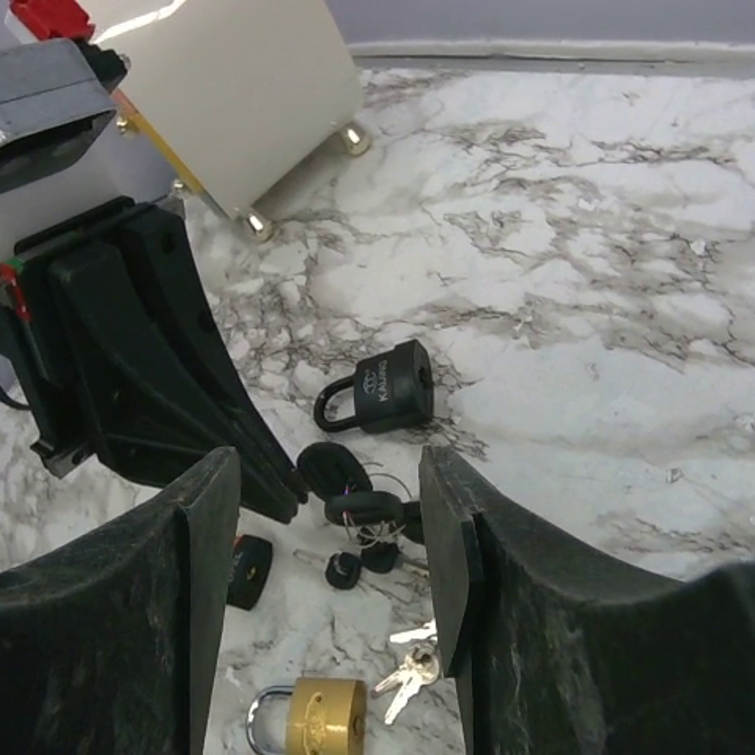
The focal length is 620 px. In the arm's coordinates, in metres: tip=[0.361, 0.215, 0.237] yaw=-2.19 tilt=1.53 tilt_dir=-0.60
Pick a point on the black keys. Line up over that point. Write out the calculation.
Black keys: pixel (367, 507)
Going straight down, the gripper lands at: (545, 650)
Offset right in the image ≈ -0.021 m
Offset up in the image ≈ 0.017 m
Image right, in the arm's axes = (cos(yaw), sin(yaw)) = (cos(-2.19), sin(-2.19)) = (-0.580, -0.814)
Image up, in the arm's axes = (-sin(yaw), cos(yaw)) = (0.814, -0.580)
Move = offset right * image right + offset up * image up = -0.021 * (-0.580, -0.814) + 0.017 * (0.814, -0.580) = (0.026, 0.007) m
Target = tip + move = (0.361, 0.215) + (0.026, 0.007) = (0.387, 0.222) m
Length of the move = sqrt(0.026^2 + 0.007^2) = 0.027 m
Lined up before moving (within 0.02 m)? 0.027 >= 0.02, so no
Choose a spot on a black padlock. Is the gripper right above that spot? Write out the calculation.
Black padlock: pixel (383, 389)
Going straight down, the gripper lands at: (545, 650)
Offset right in the image ≈ -0.068 m
Offset up in the image ≈ 0.164 m
Image right, in the arm's axes = (cos(yaw), sin(yaw)) = (cos(-2.19), sin(-2.19)) = (-0.580, -0.814)
Image up, in the arm's axes = (-sin(yaw), cos(yaw)) = (0.814, -0.580)
Move = offset right * image right + offset up * image up = -0.068 * (-0.580, -0.814) + 0.164 * (0.814, -0.580) = (0.173, -0.040) m
Target = tip + move = (0.361, 0.215) + (0.173, -0.040) = (0.534, 0.175) m
Length of the move = sqrt(0.173^2 + (-0.040)^2) = 0.178 m
Lined up (within 0.02 m)? 0.178 >= 0.02, so no
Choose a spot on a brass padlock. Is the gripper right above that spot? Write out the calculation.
Brass padlock: pixel (310, 719)
Going straight down, the gripper lands at: (545, 650)
Offset right in the image ≈ -0.127 m
Offset up in the image ≈ -0.023 m
Image right, in the arm's axes = (cos(yaw), sin(yaw)) = (cos(-2.19), sin(-2.19)) = (-0.580, -0.814)
Image up, in the arm's axes = (-sin(yaw), cos(yaw)) = (0.814, -0.580)
Move = offset right * image right + offset up * image up = -0.127 * (-0.580, -0.814) + (-0.023) * (0.814, -0.580) = (0.055, 0.117) m
Target = tip + move = (0.361, 0.215) + (0.055, 0.117) = (0.416, 0.332) m
Length of the move = sqrt(0.055^2 + 0.117^2) = 0.129 m
Lined up (within 0.02 m)? 0.129 >= 0.02, so no
